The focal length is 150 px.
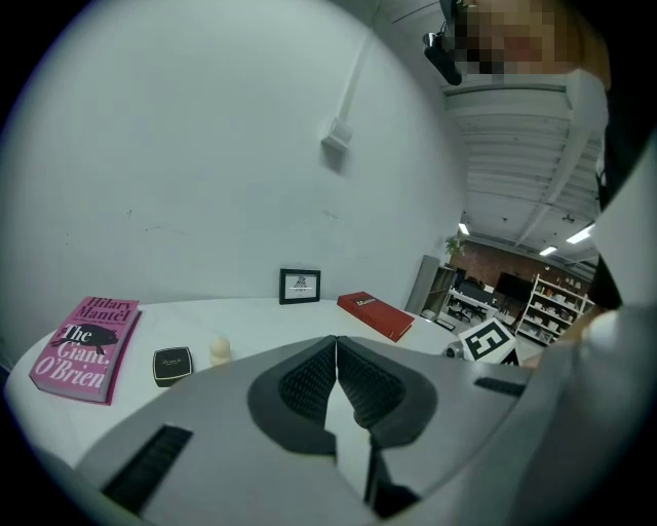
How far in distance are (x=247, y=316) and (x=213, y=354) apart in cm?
17.0

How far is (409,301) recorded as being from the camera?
3.855 feet

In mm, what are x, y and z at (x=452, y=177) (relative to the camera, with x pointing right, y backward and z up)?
(1148, -1128, 805)

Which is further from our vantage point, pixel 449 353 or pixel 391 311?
pixel 391 311

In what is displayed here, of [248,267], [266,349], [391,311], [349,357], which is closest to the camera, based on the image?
[349,357]

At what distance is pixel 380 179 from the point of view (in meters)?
0.620

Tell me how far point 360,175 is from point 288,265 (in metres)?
0.440

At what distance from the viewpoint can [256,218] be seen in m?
0.401

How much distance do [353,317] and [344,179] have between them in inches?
19.39

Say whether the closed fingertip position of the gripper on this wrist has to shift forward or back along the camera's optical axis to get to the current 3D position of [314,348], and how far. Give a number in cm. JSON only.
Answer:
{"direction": "back", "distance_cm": 2.2}

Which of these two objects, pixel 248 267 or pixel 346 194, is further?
pixel 346 194

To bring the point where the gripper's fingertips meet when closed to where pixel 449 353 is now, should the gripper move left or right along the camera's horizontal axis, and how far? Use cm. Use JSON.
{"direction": "right", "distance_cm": 16.9}

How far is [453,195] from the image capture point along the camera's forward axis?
122.9 cm

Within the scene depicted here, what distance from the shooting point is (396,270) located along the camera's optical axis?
91.2 centimetres

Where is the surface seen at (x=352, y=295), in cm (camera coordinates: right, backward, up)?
(9.0, -61.2, -13.3)

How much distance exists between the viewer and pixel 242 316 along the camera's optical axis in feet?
1.176

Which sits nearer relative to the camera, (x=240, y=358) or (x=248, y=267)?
(x=240, y=358)

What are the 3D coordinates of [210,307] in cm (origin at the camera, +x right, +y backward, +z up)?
(-31.7, -34.4, -12.0)

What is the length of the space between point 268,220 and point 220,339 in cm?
32.7

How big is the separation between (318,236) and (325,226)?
1.78 inches

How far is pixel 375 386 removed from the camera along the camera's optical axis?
0.064 metres

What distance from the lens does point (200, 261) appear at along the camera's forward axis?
34.4cm

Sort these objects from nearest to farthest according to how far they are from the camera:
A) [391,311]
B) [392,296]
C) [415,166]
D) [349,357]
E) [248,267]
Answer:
[349,357]
[248,267]
[391,311]
[415,166]
[392,296]

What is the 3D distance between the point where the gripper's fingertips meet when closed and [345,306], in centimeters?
45.3

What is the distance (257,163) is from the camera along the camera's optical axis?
35.5cm

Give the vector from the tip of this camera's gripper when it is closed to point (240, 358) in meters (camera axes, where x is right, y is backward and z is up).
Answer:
(-0.177, -0.132, -0.127)

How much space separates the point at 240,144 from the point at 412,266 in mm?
1141
